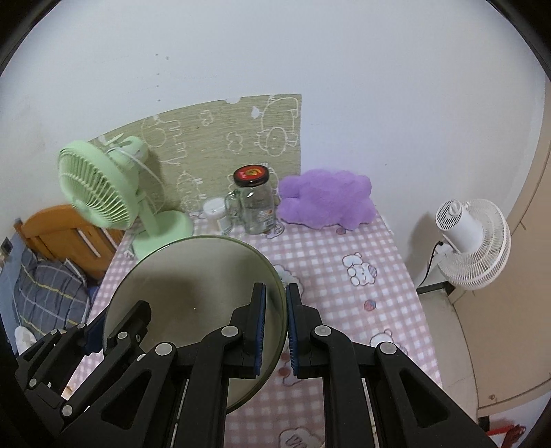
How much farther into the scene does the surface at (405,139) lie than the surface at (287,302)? Approx. 312mm
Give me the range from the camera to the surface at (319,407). Approx. 226mm
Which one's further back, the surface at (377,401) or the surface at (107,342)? The surface at (107,342)
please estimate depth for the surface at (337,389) Approx. 47mm
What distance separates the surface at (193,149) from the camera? Approx. 435mm
